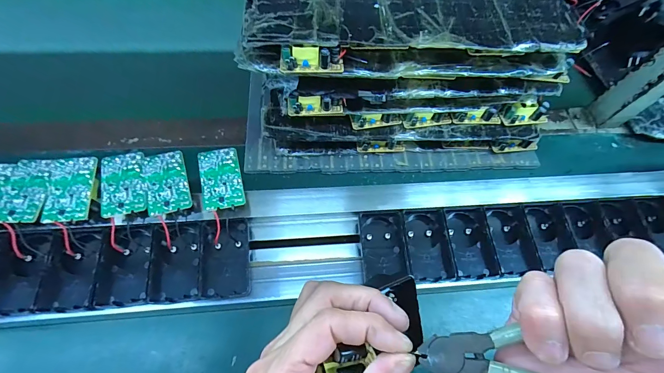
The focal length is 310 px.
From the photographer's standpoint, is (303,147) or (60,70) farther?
(60,70)

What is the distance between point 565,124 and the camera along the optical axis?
0.470 meters

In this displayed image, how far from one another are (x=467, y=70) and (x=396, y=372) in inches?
11.57

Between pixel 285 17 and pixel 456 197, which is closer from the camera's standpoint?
pixel 285 17

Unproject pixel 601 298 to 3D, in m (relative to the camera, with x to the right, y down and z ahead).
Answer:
(0.114, 0.047, 0.131)

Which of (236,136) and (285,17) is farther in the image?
(236,136)

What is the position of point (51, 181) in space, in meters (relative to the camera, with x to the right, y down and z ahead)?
(-0.259, -0.005, 0.286)

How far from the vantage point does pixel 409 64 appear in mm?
325

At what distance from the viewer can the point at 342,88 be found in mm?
341

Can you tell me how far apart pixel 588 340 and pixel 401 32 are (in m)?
0.280

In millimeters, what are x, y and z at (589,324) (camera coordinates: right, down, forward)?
(107, 58, 129)

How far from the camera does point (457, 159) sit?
0.419m

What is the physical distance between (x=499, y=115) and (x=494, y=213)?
14.6 cm

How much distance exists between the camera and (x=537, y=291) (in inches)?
5.86

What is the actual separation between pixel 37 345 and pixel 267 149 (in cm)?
31.4

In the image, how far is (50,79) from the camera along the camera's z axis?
0.702 meters

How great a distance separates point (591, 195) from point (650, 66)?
0.212m

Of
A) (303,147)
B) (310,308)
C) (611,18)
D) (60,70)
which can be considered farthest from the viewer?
(60,70)

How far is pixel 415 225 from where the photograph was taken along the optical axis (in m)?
0.327

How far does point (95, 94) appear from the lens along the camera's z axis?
2.430ft

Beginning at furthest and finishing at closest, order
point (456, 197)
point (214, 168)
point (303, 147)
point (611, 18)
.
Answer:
point (611, 18), point (303, 147), point (456, 197), point (214, 168)

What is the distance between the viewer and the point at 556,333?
0.448ft

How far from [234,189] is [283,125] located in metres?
0.125
